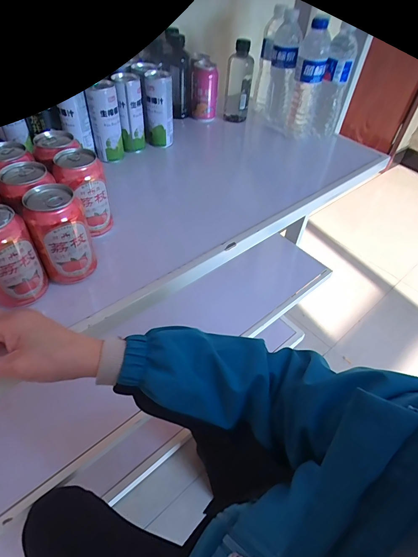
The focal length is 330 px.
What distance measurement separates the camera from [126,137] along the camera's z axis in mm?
667

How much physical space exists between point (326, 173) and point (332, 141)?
9.2cm

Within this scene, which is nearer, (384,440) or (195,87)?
(384,440)

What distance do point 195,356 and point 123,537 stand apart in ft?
1.245

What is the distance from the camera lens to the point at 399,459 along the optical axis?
0.490 feet

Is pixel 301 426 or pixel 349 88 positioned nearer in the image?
pixel 301 426

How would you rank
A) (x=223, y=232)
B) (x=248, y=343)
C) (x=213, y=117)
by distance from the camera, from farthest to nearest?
1. (x=223, y=232)
2. (x=213, y=117)
3. (x=248, y=343)

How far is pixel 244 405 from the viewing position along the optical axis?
0.338 meters

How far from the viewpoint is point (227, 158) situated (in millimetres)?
926

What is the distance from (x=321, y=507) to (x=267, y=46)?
920 millimetres

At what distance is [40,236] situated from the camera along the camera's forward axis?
0.374 m

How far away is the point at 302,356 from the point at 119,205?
0.613 metres

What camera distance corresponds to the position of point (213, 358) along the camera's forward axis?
0.350 meters

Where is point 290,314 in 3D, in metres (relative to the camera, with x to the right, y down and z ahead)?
(0.352, 0.155, 1.423)

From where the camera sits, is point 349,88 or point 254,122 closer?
point 349,88

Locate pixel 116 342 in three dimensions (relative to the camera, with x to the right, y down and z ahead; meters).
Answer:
(-0.096, 0.067, 0.344)

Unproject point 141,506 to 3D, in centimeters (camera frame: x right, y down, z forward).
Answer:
(-18.0, 61.4, 88.9)

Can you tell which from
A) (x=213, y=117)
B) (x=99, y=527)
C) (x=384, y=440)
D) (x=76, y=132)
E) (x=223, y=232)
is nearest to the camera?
(x=384, y=440)

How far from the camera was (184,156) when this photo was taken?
893 mm

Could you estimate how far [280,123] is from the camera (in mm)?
822

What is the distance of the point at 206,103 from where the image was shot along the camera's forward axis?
812 mm

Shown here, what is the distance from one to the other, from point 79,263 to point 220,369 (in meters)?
0.219

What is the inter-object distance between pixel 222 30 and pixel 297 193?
0.475m
